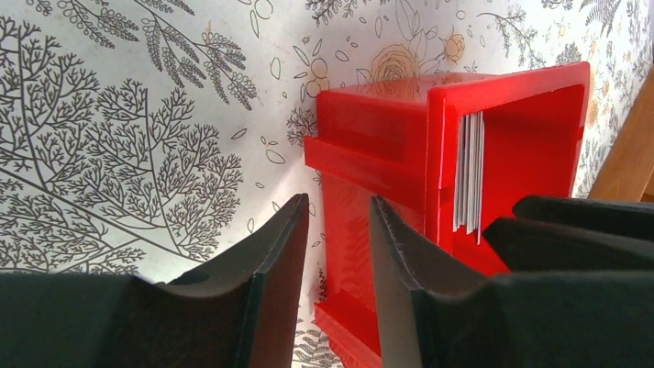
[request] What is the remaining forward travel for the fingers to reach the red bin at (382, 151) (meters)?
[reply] 0.013 m
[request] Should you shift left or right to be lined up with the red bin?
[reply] Right
